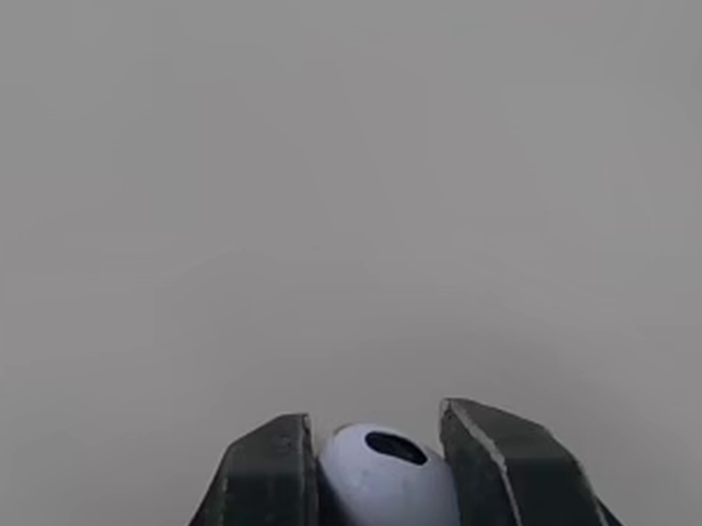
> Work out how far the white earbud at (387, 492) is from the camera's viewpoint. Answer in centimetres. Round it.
Roughly 9 cm.
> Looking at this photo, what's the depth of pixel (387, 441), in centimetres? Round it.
Roughly 9 cm.
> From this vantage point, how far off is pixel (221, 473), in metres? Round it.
Roughly 0.08 m.
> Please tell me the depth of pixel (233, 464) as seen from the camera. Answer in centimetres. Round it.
Roughly 8 cm.
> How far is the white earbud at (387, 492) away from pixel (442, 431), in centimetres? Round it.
Roughly 1 cm.
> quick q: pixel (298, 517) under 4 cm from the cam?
Nope.
